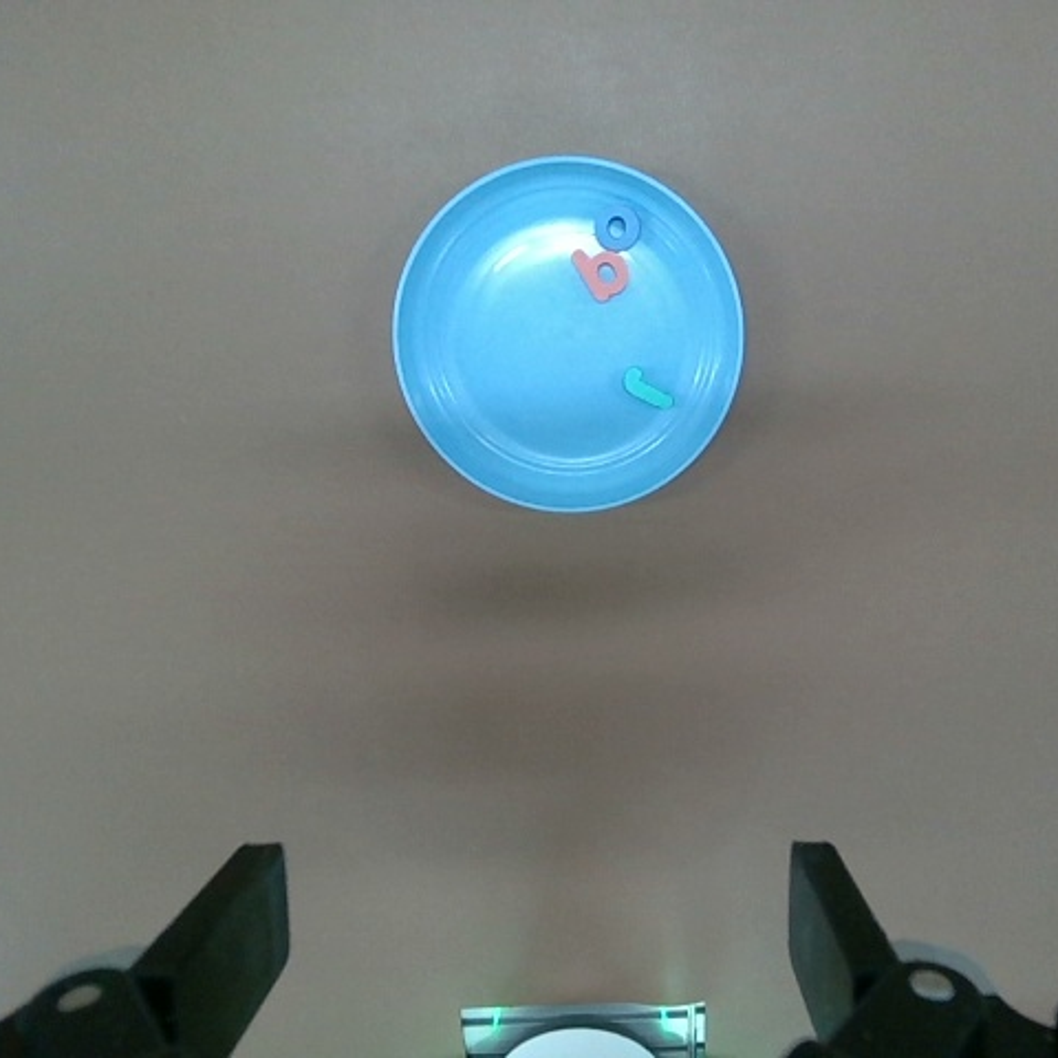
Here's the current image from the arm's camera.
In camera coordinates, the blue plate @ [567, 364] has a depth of 51 centimetres.
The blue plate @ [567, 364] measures 20 centimetres across.
